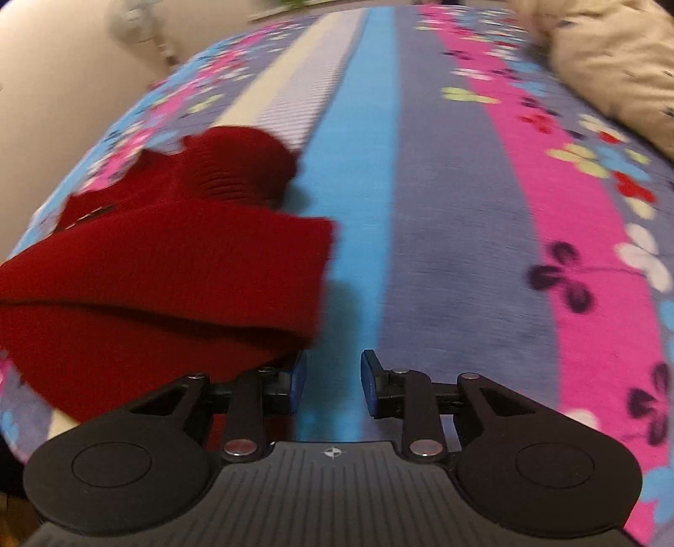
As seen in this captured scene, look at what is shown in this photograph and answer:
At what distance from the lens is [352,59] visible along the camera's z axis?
21.03 inches

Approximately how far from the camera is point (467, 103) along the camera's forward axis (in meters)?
0.357

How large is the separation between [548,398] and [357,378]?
122mm

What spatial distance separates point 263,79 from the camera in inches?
22.07

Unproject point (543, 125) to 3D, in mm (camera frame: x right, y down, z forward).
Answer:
(276, -205, 307)

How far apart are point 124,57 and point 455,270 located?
7.728 feet

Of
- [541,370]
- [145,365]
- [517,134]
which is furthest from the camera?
[517,134]

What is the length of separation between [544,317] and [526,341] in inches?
0.97

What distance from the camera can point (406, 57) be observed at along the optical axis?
19.73 inches

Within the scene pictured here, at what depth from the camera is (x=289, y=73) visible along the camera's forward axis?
0.548m

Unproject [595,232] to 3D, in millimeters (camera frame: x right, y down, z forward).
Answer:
(231, -43, 204)

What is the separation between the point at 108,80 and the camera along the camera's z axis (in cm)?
128.4

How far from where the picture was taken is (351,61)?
0.527 meters

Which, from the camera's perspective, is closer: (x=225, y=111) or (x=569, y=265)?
(x=569, y=265)

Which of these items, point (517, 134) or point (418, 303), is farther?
point (517, 134)

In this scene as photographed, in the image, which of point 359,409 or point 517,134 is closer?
point 359,409

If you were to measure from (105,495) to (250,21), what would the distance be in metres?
2.293

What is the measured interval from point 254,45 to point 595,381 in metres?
1.240

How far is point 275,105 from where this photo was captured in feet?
1.468

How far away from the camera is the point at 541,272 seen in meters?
0.196

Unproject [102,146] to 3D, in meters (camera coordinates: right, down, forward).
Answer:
(-0.638, -0.377, 0.642)

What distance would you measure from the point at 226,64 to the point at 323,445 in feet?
3.461

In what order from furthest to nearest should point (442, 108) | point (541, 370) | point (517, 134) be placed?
1. point (442, 108)
2. point (517, 134)
3. point (541, 370)
